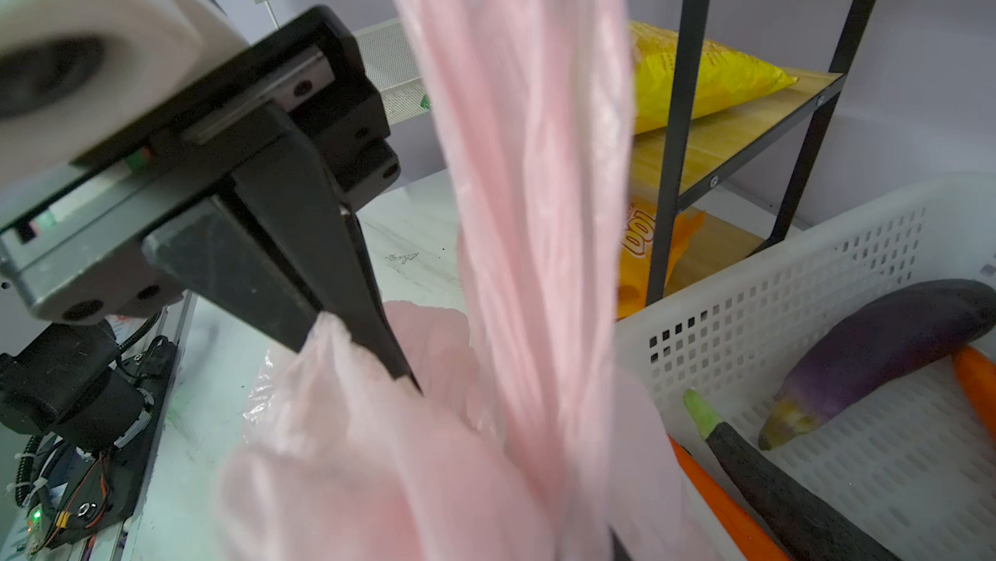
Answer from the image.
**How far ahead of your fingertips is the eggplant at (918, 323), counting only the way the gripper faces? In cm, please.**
16.1 centimeters

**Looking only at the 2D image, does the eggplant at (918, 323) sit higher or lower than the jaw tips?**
higher

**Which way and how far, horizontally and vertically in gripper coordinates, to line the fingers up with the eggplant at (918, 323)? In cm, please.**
right: 32.9 centimeters / down: 9.1 centimeters

